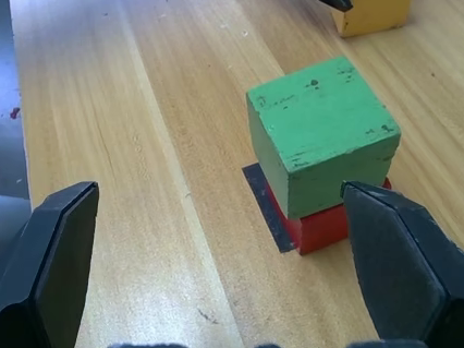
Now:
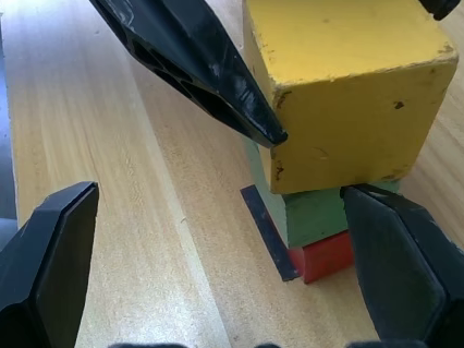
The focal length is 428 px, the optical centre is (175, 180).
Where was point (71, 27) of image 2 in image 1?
[80, 9]
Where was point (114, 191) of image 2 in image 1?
[123, 167]
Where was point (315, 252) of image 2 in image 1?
[311, 224]
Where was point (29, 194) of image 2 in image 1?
[41, 169]
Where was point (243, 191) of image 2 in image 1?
[245, 169]
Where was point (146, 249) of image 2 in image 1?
[153, 221]
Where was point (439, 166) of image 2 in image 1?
[428, 150]
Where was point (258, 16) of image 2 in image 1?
moved
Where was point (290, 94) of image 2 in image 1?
moved
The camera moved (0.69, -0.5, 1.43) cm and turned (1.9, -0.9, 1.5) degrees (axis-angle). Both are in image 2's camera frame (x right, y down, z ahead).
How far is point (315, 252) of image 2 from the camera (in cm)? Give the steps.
In image 1: (311, 224)
Lens distortion: small
Corrected for the turn = (311, 224) rotated by (-1.9, 0.9, -1.5) degrees = (320, 235)
Disparity in y = 235 - 252 = -17 px
Pixels from centre = 235 - 180 = 55 px
Depth = (focal length * move down - pixels from centre * move ahead) / disparity = (428 * (-0.5) - 55 * 1.43) / (-17) = (-214 - 78.65) / (-17) = -292.65 / (-17) = 17.2 cm
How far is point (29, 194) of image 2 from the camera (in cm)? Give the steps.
In image 1: (41, 169)
Lens distortion: small
Corrected for the turn = (41, 169) rotated by (-1.9, 0.9, -1.5) degrees = (48, 187)
Disparity in x = 48 - 29 = 19 px
Pixels from centre = 48 - 175 = -127 px
Depth = (focal length * move right - pixels from centre * move ahead) / disparity = (428 * 0.69 - (-127) * 1.43) / 19 = (295.32 - (-181.61)) / 19 = 476.93 / 19 = 25.1 cm
